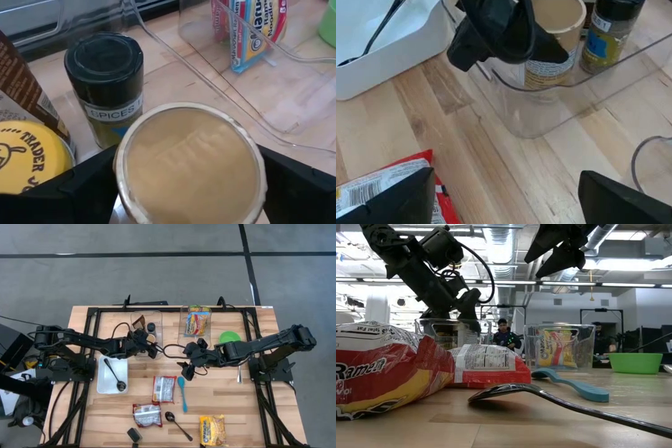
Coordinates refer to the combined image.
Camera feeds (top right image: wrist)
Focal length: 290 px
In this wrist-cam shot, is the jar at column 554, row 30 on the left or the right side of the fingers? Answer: Right
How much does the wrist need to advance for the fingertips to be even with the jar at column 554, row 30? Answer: 17.1 centimetres
